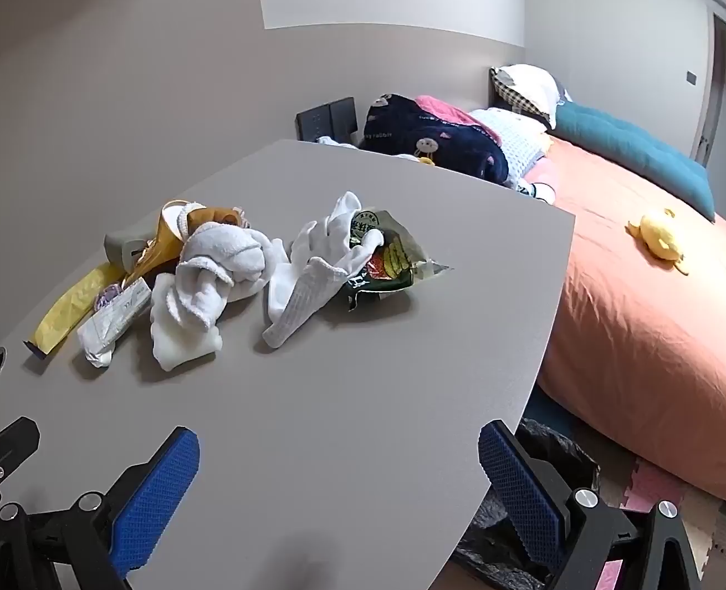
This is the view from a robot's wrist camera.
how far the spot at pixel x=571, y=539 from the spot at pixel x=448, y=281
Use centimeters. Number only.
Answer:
23.8
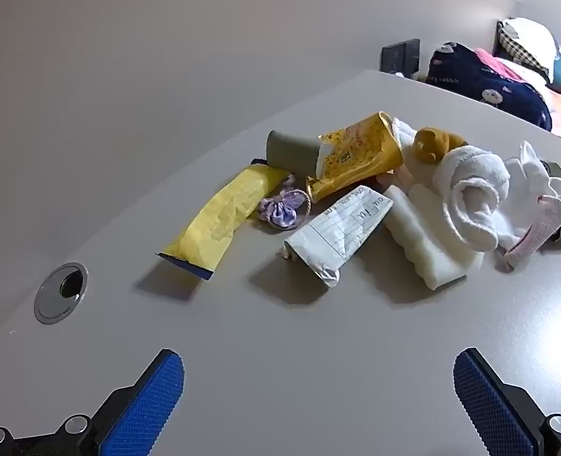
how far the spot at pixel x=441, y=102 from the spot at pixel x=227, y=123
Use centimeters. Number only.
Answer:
32.2
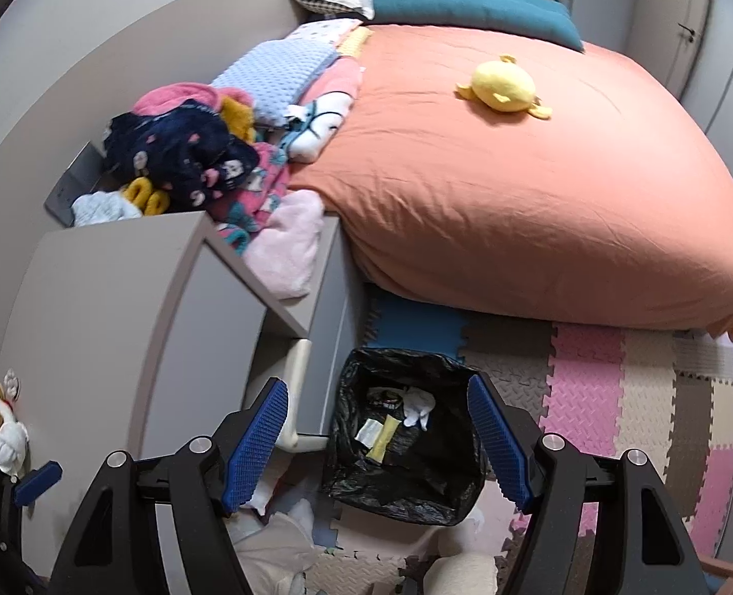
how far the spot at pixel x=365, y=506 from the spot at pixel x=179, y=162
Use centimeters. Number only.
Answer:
73.3
